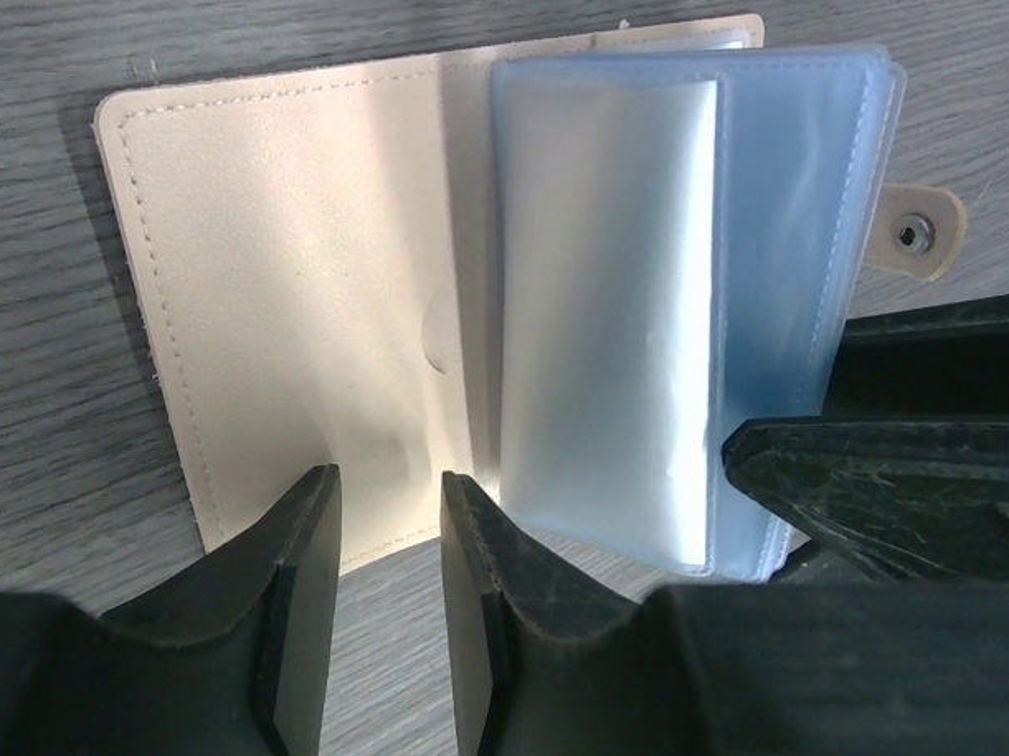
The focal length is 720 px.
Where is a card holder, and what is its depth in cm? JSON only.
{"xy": [694, 160], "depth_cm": 12.3}
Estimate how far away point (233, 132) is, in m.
0.120
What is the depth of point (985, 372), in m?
0.122
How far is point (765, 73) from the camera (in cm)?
11.9
